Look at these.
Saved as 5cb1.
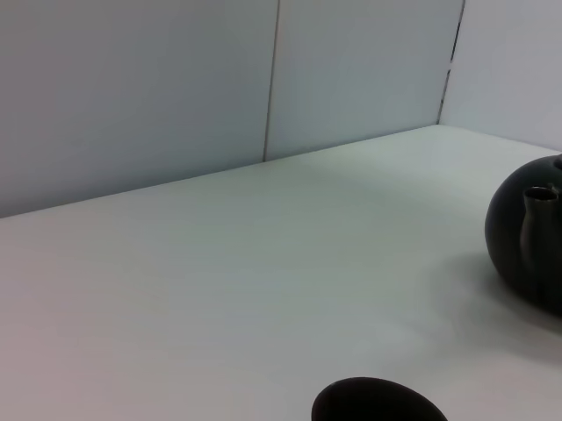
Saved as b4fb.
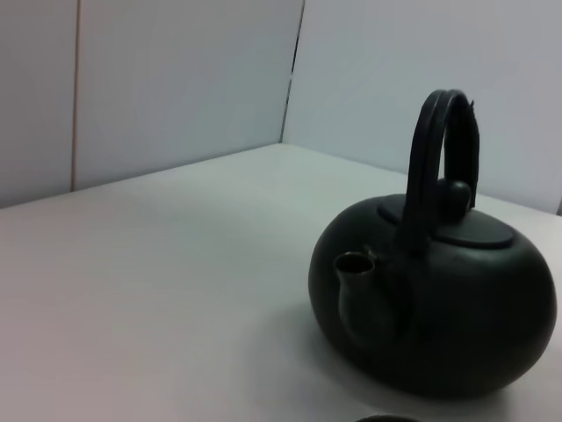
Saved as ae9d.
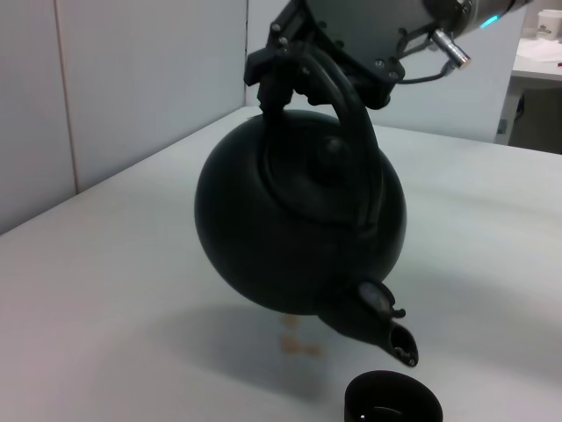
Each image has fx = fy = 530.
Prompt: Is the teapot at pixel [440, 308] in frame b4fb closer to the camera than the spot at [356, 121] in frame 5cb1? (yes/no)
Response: Yes.

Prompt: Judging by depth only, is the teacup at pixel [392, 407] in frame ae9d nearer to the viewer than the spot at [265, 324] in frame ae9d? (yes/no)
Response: Yes.

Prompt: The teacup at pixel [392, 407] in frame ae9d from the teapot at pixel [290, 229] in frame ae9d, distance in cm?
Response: About 12.5 centimeters.

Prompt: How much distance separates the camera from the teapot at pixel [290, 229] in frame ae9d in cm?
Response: About 26.9 centimeters.

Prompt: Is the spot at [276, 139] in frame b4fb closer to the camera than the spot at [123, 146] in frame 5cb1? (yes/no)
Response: No.

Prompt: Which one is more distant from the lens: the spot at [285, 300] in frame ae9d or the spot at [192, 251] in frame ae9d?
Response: The spot at [192, 251] in frame ae9d.

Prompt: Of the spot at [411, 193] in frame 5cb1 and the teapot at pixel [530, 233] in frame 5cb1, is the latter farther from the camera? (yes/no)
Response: No.

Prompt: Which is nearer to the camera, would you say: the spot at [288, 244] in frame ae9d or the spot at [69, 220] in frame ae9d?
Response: The spot at [288, 244] in frame ae9d.

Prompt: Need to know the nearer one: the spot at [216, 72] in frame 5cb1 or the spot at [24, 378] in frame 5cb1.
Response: The spot at [24, 378] in frame 5cb1.

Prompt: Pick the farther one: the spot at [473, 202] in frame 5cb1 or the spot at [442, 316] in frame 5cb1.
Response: The spot at [473, 202] in frame 5cb1.

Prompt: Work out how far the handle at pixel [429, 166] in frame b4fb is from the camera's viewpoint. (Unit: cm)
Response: About 25.3 centimeters.

